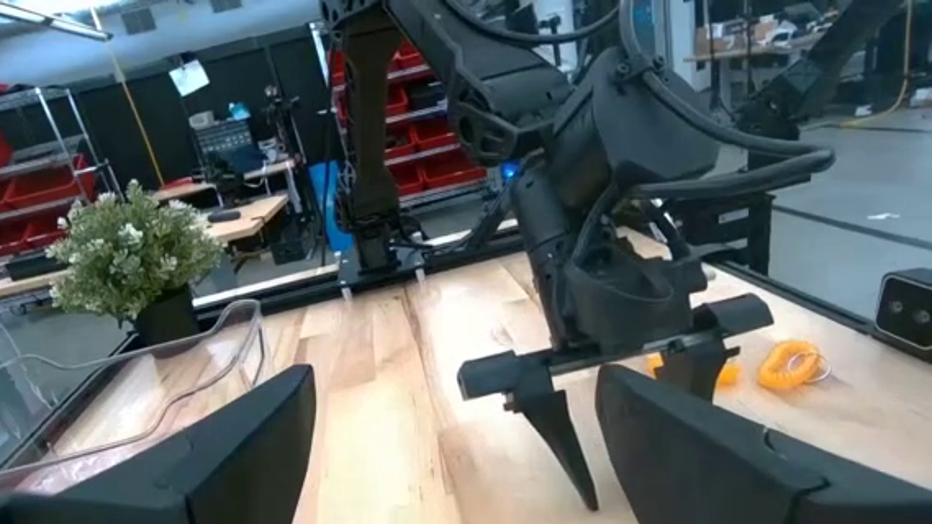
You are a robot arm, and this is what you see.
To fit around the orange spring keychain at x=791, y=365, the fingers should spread 4.5 centimetres.
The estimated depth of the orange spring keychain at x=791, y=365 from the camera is 38.3 centimetres.
